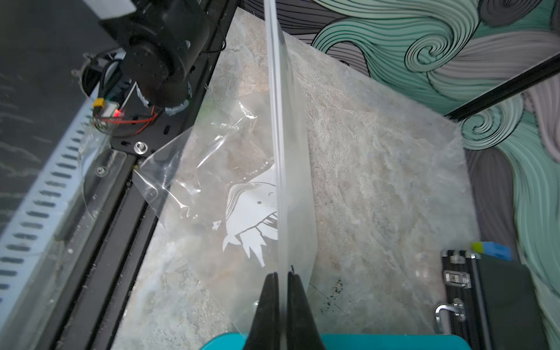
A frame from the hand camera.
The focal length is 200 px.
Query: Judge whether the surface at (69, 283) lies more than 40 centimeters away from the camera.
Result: no
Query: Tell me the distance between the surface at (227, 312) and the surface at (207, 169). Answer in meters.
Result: 0.189
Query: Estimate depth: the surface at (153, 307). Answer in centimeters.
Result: 23.6
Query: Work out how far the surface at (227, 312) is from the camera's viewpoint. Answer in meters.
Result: 0.262
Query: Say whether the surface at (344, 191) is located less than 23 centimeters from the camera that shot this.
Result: no
